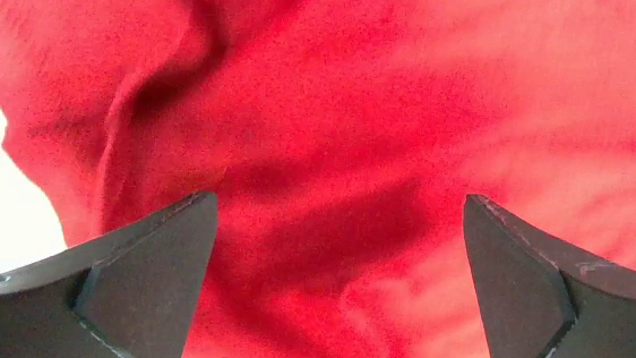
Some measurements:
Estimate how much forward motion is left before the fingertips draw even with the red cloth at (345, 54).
42 mm

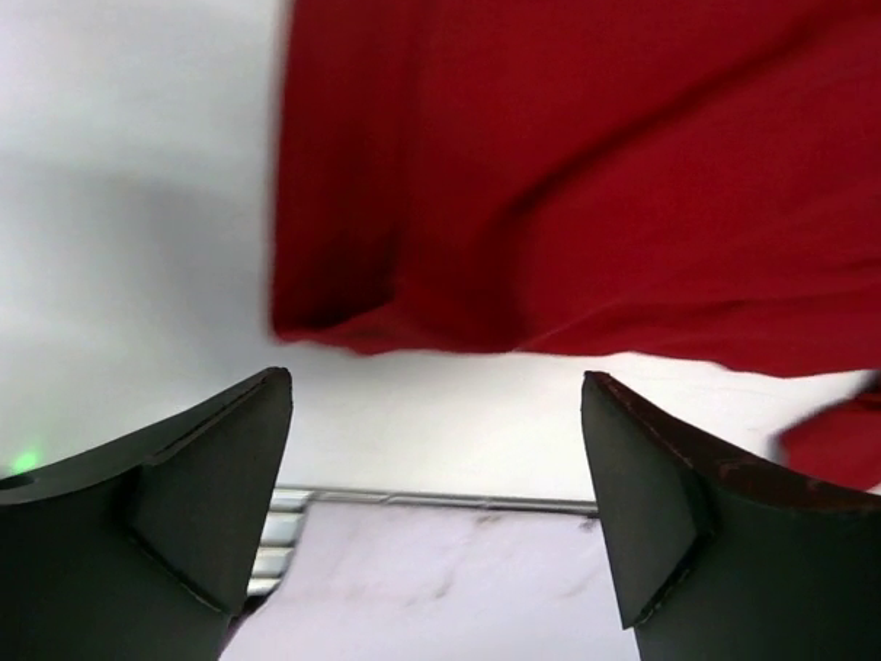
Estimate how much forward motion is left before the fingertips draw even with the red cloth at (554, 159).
76 mm

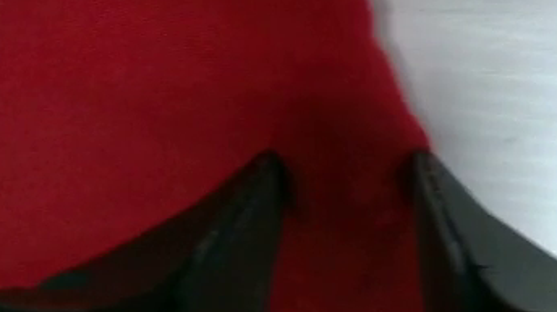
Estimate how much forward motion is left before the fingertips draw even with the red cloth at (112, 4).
19 mm

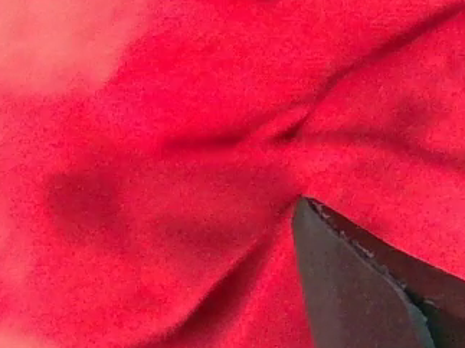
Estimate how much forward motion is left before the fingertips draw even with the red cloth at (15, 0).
60 mm

